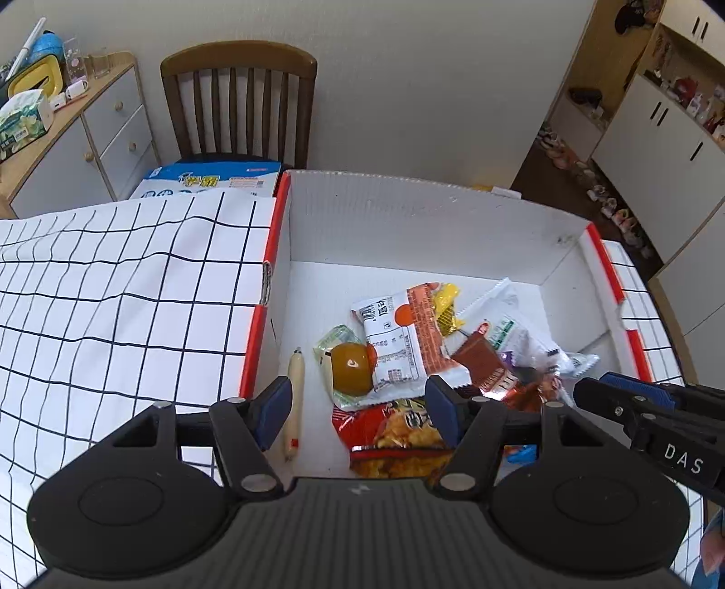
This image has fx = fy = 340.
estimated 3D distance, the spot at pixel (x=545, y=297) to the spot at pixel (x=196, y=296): 35 cm
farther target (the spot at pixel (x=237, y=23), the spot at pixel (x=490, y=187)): the spot at pixel (x=490, y=187)
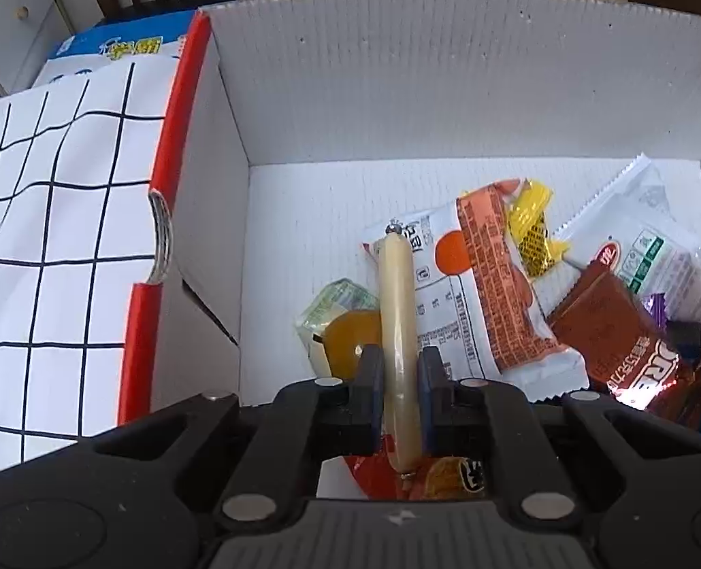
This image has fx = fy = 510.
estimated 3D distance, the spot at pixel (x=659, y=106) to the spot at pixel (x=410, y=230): 15 cm
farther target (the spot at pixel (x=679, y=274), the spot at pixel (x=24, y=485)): the spot at pixel (x=679, y=274)
